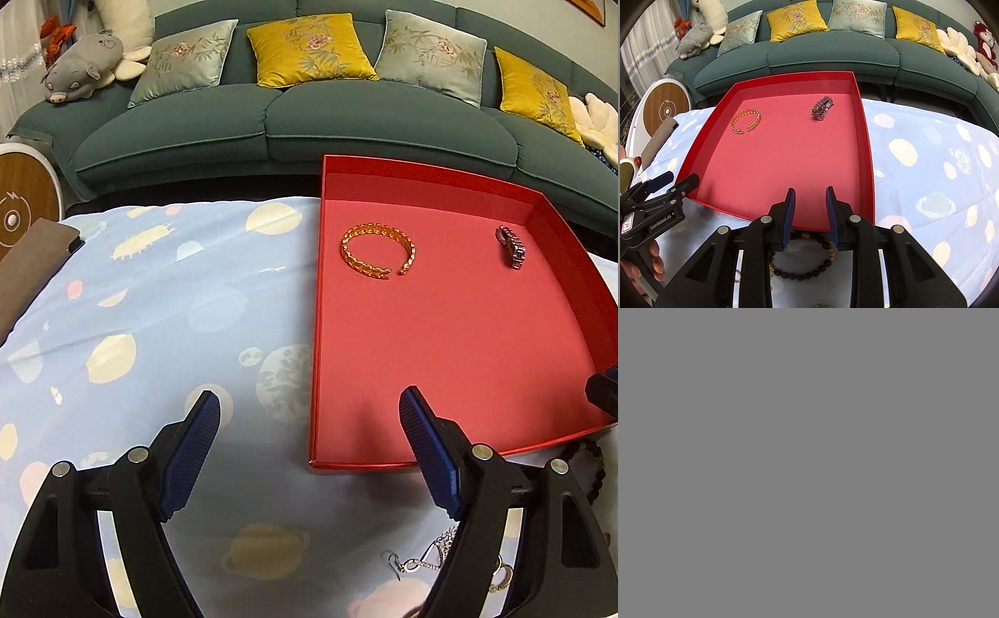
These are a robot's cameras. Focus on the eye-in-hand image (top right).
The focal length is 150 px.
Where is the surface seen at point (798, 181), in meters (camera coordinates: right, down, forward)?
(-0.014, 0.034, 0.172)

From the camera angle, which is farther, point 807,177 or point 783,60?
point 783,60

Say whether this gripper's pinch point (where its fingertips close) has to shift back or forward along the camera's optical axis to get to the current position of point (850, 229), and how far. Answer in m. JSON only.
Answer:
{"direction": "back", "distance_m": 0.056}

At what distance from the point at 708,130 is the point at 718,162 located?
0.059 m

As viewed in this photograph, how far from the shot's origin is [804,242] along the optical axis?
5.12 inches

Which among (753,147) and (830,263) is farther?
(753,147)

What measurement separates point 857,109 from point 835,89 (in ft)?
0.272

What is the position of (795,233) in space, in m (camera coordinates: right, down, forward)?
(-0.014, 0.082, 0.135)

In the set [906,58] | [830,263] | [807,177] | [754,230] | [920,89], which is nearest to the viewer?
[754,230]

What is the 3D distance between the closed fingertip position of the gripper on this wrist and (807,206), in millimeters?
32

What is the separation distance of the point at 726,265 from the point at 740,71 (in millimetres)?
933

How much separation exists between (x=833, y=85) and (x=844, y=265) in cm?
27.1

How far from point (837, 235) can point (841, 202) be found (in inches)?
1.11

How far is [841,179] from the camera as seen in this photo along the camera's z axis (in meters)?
0.166

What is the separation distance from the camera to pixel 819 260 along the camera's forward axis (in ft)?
0.384

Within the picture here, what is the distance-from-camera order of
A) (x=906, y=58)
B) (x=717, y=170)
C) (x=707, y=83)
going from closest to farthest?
1. (x=717, y=170)
2. (x=906, y=58)
3. (x=707, y=83)

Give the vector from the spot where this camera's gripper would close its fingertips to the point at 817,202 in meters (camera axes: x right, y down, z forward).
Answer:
(0.008, 0.017, 0.024)

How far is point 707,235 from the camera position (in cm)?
13.7

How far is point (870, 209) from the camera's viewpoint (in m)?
0.105

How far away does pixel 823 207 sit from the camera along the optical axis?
0.492 ft

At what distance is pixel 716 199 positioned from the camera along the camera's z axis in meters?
0.167

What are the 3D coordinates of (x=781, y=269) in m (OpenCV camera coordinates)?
(-0.029, 0.119, 0.114)

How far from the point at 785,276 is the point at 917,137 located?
25.8 cm

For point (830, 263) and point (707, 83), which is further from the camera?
point (707, 83)

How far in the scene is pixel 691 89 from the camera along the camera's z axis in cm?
83.0

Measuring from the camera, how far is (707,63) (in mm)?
848

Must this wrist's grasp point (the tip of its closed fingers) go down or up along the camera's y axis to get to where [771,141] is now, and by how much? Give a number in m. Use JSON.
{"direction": "up", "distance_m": 0.055}
